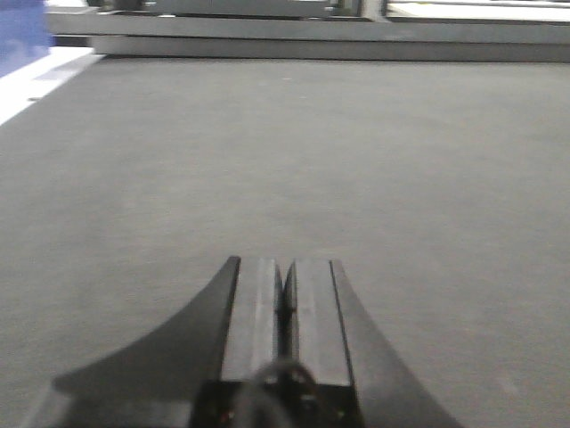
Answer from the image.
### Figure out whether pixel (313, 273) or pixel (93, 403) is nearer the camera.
pixel (93, 403)

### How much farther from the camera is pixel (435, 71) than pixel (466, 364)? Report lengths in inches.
27.2 inches

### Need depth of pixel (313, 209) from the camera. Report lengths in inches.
16.4 inches

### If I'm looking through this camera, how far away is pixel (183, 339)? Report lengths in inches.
3.2 inches

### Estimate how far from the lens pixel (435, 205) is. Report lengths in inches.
16.9 inches

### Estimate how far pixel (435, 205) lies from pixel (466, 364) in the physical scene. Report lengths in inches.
7.9 inches

